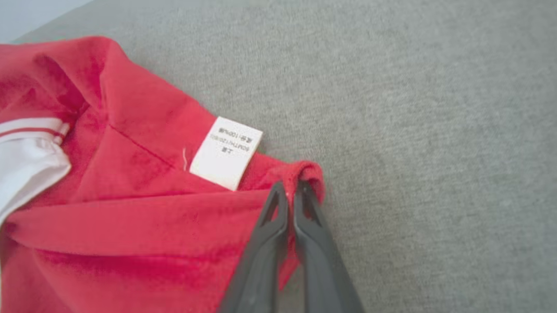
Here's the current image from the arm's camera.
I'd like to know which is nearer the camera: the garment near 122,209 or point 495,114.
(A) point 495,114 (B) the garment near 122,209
A
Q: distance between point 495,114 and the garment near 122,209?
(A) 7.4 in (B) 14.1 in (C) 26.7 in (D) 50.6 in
A
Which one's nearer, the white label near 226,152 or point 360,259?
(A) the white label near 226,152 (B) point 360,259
B
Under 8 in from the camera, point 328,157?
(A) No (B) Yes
B
